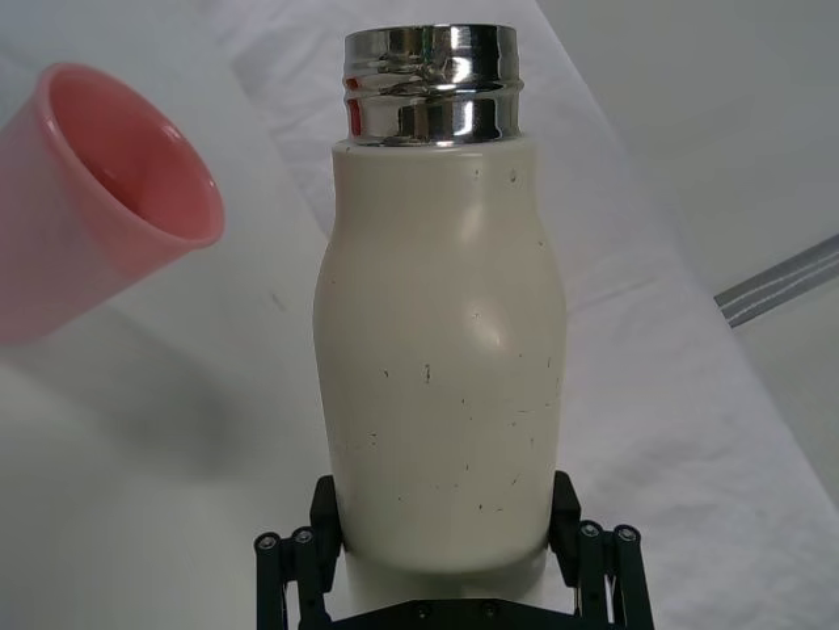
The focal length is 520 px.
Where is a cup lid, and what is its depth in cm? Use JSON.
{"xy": [98, 197], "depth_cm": 13.9}
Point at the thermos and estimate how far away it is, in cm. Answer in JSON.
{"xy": [446, 369], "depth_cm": 11.3}
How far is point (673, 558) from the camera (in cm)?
55.0
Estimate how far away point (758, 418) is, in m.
0.52
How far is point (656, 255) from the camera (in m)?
0.52
